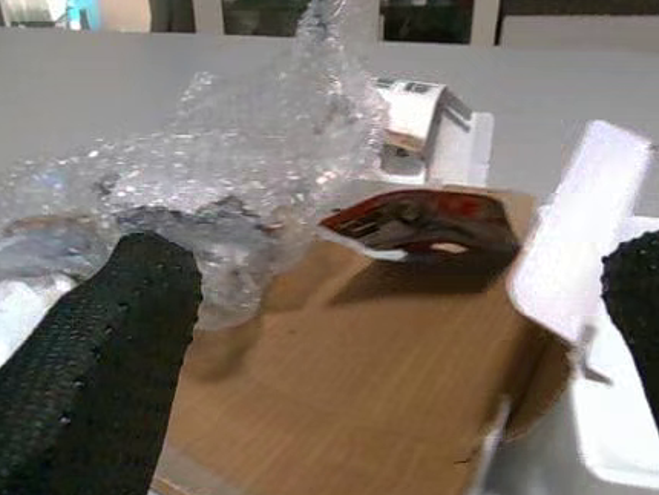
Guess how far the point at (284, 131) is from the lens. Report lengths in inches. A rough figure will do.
11 inches
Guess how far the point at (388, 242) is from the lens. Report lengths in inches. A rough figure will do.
10 inches
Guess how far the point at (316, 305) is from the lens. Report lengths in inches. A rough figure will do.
10 inches
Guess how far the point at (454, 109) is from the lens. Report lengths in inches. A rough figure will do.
14 inches
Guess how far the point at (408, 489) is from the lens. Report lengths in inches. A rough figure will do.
7 inches
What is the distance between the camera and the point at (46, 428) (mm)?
62 millimetres
